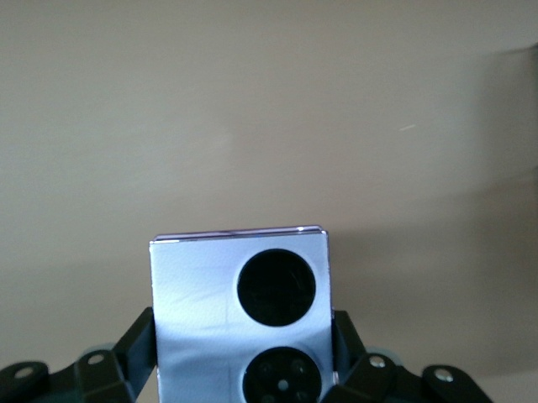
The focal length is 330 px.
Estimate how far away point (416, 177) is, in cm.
35.9
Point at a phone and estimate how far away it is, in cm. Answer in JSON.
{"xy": [244, 310], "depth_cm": 13.6}
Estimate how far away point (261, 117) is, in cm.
34.9
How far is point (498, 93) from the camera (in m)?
0.360
